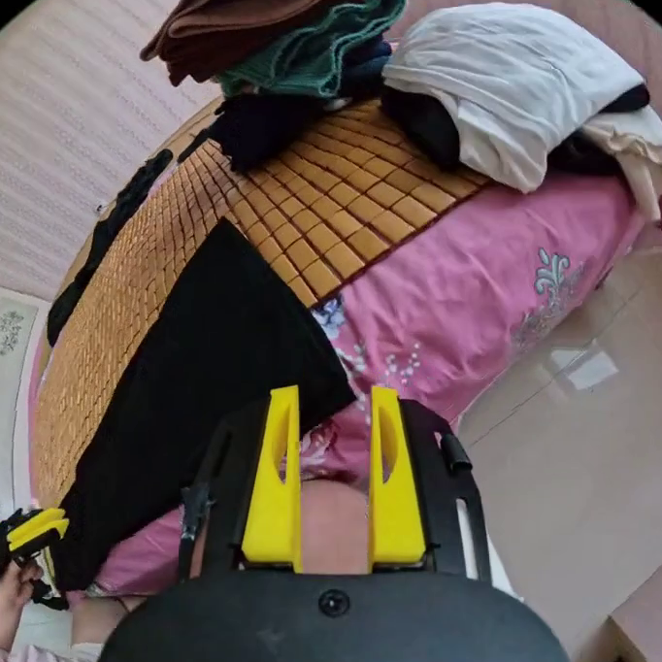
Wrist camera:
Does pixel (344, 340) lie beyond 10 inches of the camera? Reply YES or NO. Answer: NO
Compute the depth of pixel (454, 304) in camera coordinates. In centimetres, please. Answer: Approximately 18.7 centimetres.
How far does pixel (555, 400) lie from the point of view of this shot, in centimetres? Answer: About 51.3 centimetres from the camera.
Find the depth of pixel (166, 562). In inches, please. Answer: It's roughly 9.1 inches from the lens.
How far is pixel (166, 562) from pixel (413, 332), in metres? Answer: Best guess: 0.409 metres.
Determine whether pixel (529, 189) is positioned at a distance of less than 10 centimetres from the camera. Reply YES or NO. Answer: NO
